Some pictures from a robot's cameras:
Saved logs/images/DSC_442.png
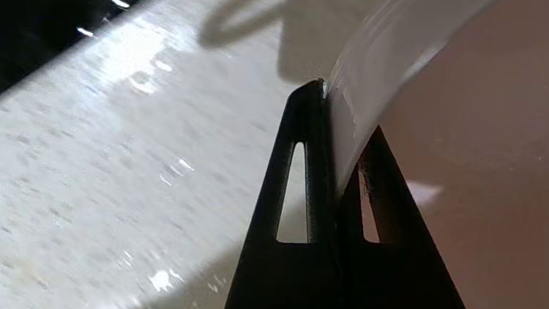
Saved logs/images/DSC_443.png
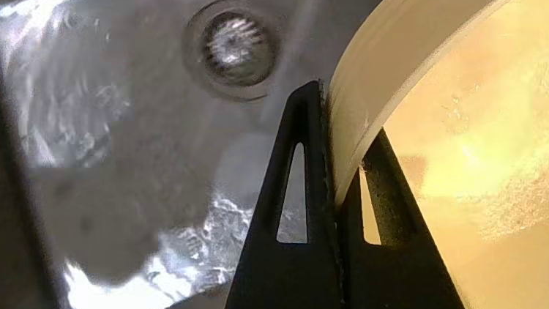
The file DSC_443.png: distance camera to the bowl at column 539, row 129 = 16.3cm
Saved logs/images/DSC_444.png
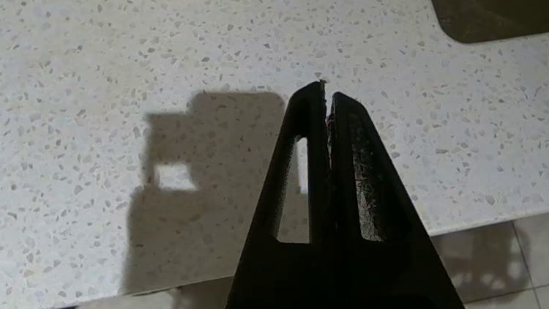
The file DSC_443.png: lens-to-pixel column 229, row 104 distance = 49.6cm
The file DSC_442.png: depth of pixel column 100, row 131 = 20.3cm
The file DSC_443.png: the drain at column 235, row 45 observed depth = 50.5cm
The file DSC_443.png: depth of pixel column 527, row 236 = 16.5cm
